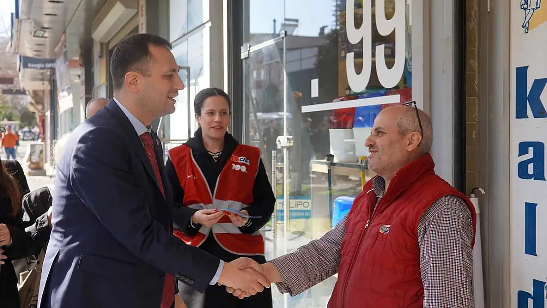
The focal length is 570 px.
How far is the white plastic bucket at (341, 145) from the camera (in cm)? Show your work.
Edges: (343, 128), (343, 162)
Physical span ≈ 21.0 cm
Apparent span = 162 − 128 = 34 px
Depth = focal length × physical span / apparent span = 570 × 21.0 / 34 = 352.1 cm
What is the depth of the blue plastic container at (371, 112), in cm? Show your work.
Edges: (385, 91), (353, 127)
Physical span ≈ 27.5 cm
Apparent span = √((385 − 353)² + (127 − 91)²) = 48 px
Depth = focal length × physical span / apparent span = 570 × 27.5 / 48 = 326.6 cm
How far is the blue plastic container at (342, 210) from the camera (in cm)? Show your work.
Edges: (345, 195), (333, 226)
Physical span ≈ 21.0 cm
Apparent span = √((345 − 333)² + (226 − 195)²) = 33 px
Depth = focal length × physical span / apparent span = 570 × 21.0 / 33 = 362.7 cm
